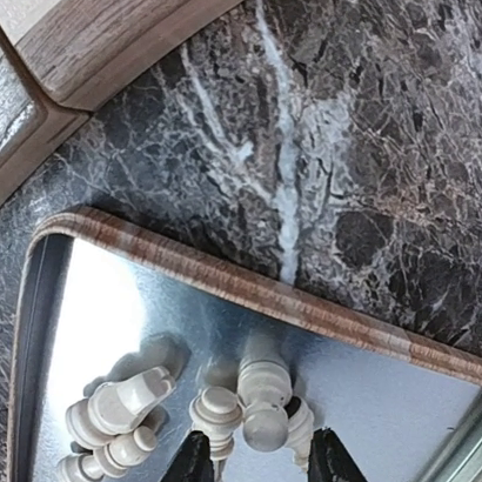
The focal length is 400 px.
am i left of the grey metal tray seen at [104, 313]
No.

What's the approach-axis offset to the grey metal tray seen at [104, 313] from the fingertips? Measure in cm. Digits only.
3.1

